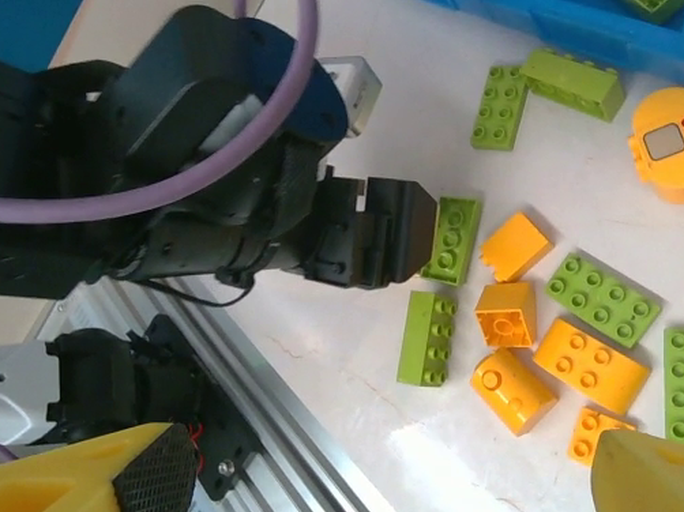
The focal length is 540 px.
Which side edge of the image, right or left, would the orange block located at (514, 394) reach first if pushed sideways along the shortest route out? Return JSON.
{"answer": "right"}
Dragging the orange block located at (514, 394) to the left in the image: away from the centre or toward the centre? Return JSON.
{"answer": "toward the centre"}
